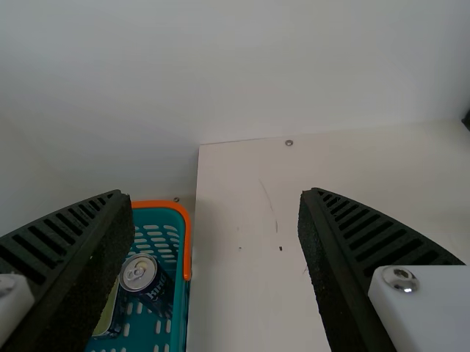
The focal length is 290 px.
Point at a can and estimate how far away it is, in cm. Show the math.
Pixel: (147, 282)
Endpoints: (140, 299), (163, 270)
Span in pixels = sqrt((163 - 140)^2 + (299 - 270)^2) = 37 px
Actual span ≈ 4.9 cm
Distance = focal length * actual span / span in pixels = 290 * 4.9 / 37 = 38.4 cm
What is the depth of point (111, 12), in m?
0.37
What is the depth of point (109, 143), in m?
0.54
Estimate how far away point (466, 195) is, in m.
0.42
